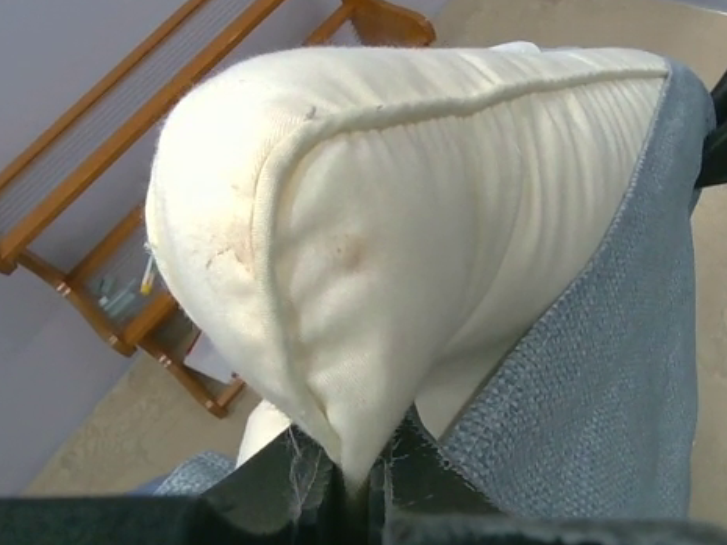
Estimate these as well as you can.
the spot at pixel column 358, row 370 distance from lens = 9.4 cm.
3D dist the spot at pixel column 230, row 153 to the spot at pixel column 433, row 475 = 5.4 cm.
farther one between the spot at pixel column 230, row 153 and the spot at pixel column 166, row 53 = The spot at pixel column 166, row 53.
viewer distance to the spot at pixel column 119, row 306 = 65.6 cm.
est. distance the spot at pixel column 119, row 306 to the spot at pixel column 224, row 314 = 61.2 cm.
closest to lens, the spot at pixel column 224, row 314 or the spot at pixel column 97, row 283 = The spot at pixel column 224, row 314.
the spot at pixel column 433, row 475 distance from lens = 8.4 cm.
